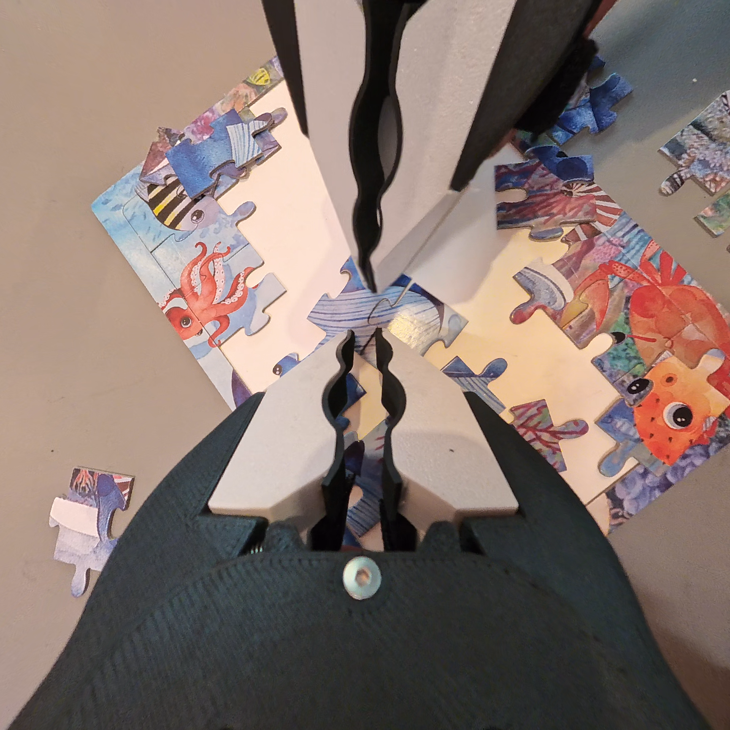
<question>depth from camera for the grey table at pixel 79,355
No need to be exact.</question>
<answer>Roughly 17 cm.</answer>
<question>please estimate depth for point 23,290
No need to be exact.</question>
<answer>Roughly 18 cm.</answer>
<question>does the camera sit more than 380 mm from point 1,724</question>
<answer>Nope.</answer>
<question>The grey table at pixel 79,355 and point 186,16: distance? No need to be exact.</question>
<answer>Roughly 21 cm.</answer>
